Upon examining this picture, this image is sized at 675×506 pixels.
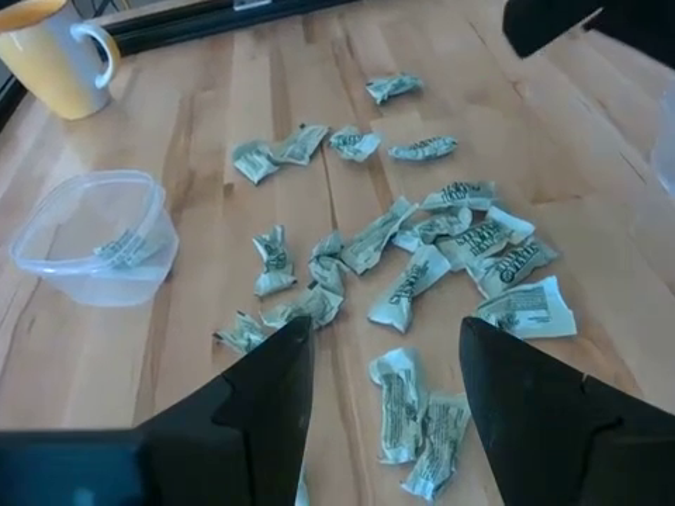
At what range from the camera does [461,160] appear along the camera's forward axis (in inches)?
13.64

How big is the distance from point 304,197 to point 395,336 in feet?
0.467

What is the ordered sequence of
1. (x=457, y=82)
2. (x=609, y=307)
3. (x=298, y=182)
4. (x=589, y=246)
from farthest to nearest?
(x=457, y=82) > (x=298, y=182) > (x=589, y=246) > (x=609, y=307)

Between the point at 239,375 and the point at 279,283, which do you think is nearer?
the point at 239,375

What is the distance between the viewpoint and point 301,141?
0.392m

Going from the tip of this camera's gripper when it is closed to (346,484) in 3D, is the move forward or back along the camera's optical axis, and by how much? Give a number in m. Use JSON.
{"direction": "forward", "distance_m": 0.100}

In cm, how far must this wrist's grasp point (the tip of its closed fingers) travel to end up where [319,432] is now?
14.0

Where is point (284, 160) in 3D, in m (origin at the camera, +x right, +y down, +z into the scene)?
(-0.043, -0.076, 0.378)

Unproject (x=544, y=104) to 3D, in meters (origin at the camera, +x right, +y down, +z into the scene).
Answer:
(0.173, -0.124, 0.375)

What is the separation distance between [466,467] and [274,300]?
0.146 metres

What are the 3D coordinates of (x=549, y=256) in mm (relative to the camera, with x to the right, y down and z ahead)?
(127, 2, 268)

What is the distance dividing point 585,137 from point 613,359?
0.619 feet

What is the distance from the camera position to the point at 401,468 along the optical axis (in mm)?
209

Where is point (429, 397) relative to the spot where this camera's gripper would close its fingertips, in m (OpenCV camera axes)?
(0.033, 0.051, 0.115)

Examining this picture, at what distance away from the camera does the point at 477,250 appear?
27.9 centimetres

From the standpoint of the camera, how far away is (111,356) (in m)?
0.283

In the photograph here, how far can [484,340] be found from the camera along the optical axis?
0.091 m

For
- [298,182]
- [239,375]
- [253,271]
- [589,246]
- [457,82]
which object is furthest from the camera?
[457,82]

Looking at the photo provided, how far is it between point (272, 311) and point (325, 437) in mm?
76

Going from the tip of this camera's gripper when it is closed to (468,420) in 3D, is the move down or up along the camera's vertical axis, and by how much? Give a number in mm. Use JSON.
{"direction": "down", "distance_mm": 61}

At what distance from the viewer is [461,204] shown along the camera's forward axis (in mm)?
296

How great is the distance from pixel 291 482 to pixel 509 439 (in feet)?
0.132

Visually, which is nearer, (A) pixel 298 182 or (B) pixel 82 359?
(B) pixel 82 359

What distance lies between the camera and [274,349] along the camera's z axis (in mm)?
86

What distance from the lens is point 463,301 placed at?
0.864 ft

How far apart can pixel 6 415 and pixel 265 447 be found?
0.924 ft
